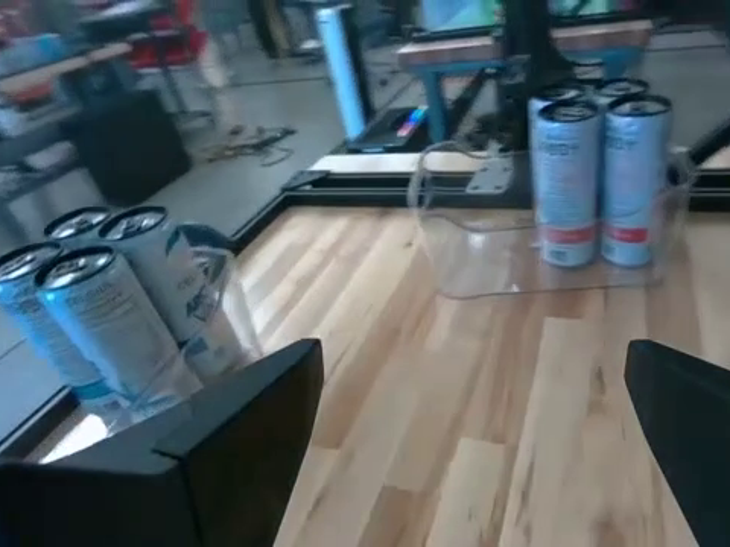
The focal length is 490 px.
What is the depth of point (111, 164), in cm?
305.4
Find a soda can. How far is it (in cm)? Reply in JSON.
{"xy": [641, 114], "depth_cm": 41.3}
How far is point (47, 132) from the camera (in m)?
2.989
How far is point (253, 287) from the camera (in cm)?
57.8
